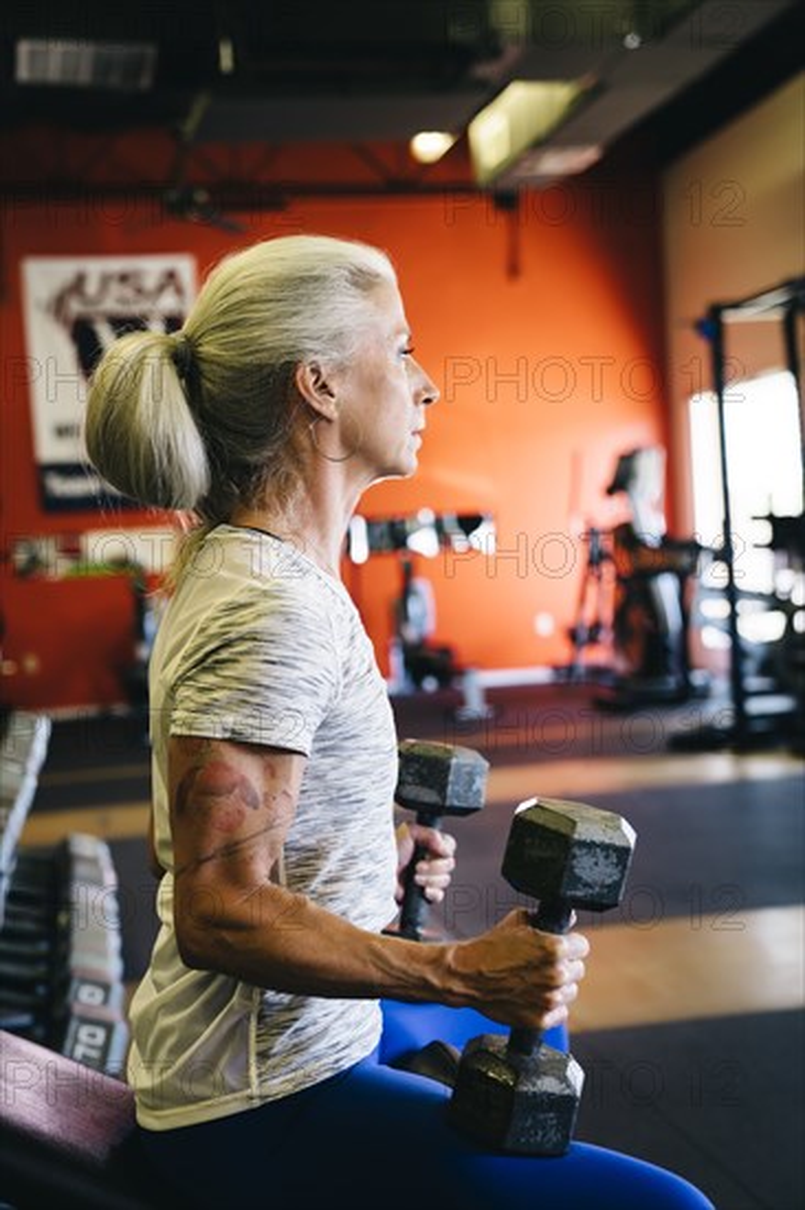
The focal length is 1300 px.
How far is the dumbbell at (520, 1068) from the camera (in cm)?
104.5
